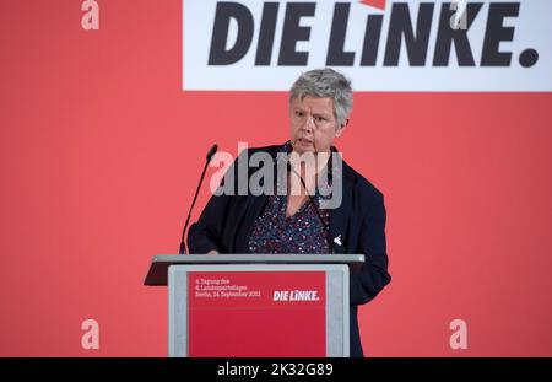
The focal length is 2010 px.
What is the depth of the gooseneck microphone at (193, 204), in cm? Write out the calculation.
Edge pixels: (213, 144), (180, 254)
Physical size across the line of sight ≈ 31.5 cm
Size in the image = √((213 − 180)² + (254 − 144)²) = 115 px
Depth = focal length × physical size ÷ size in the image = 2010 × 31.5 ÷ 115 = 550.6 cm
